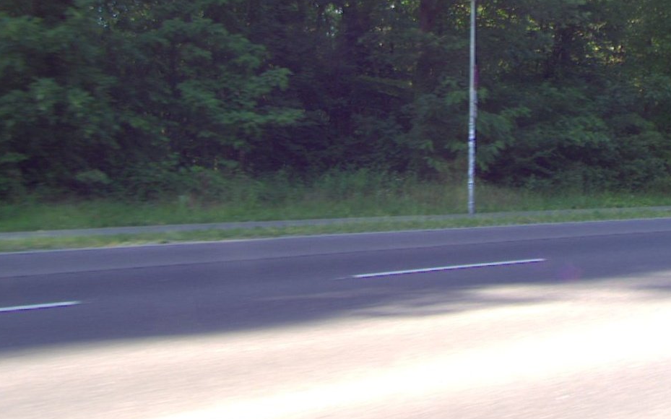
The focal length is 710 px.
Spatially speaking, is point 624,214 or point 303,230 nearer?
point 303,230

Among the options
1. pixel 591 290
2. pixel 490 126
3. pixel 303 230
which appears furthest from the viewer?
pixel 490 126

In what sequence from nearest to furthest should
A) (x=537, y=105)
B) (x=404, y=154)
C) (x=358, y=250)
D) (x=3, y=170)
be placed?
(x=358, y=250)
(x=3, y=170)
(x=404, y=154)
(x=537, y=105)

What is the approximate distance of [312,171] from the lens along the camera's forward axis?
20.1 metres

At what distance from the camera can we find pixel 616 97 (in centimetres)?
2603

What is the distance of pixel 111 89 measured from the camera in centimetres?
1710

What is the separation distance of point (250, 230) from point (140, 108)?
755 cm

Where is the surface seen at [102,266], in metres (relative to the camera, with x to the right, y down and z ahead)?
(-2.52, 0.59, 7.65)

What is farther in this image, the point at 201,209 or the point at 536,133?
the point at 536,133

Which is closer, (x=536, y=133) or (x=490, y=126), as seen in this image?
(x=490, y=126)

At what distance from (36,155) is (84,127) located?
6.33 feet

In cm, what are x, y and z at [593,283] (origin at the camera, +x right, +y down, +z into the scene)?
(267, 73, 762)

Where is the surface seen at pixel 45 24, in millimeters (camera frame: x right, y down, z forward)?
(-5503, -3354, 12971)

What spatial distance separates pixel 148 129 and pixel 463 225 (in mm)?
8585

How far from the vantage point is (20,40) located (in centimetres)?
1324

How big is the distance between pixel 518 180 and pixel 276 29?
8.51 meters

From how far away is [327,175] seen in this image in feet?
58.9

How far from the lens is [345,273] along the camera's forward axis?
7718 millimetres

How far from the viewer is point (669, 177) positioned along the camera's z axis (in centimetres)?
2556

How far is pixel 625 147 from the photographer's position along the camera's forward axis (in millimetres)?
24413

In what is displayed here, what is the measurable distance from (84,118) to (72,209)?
1789 mm

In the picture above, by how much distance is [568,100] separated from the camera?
23586mm

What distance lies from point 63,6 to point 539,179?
46.7 feet
